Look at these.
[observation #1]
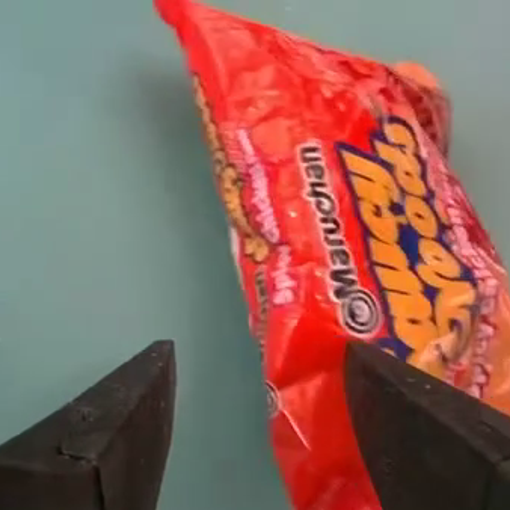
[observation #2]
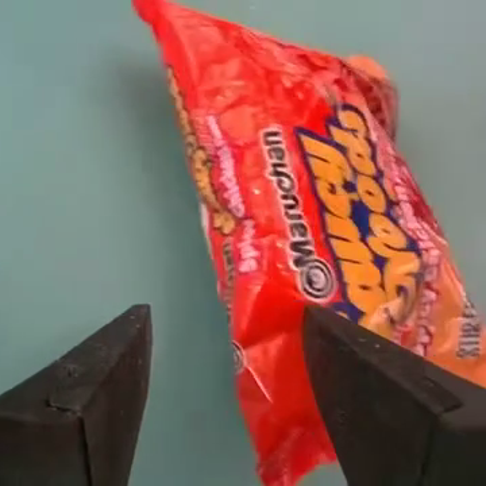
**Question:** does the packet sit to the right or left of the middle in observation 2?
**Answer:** Right.

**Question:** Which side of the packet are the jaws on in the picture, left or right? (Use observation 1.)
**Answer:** Left.

